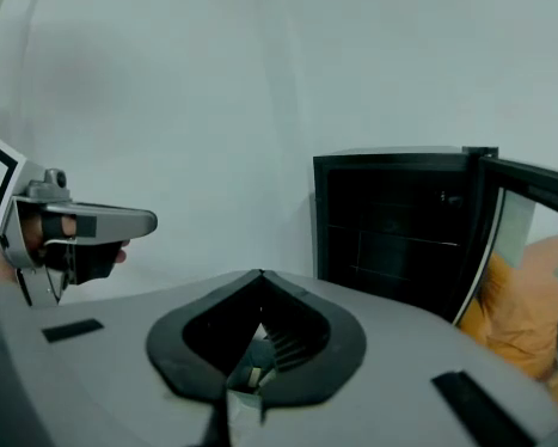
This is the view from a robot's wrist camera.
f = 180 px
Question: Tell me the distance from the viewpoint to pixel (374, 136).
1: 29 cm 2: 60 cm 3: 15 cm
Answer: 2

Question: Which has the lower depth value, pixel (225, 124) or pixel (160, 238)?
1: pixel (225, 124) 2: pixel (160, 238)
Answer: 2

Question: Of pixel (182, 40) and pixel (257, 264), which one is farther from the camera?
1: pixel (257, 264) 2: pixel (182, 40)
Answer: 1

Question: Can you tell how far pixel (366, 164) is from the camera?
1: 126 cm 2: 234 cm 3: 68 cm 4: 36 cm
Answer: 4

Question: What is the distance between the camera and pixel (277, 123)?
1: 133 cm 2: 75 cm
Answer: 2

Question: Q: distance between pixel (366, 164) and pixel (257, 264)?
1: 33 cm 2: 66 cm
Answer: 2

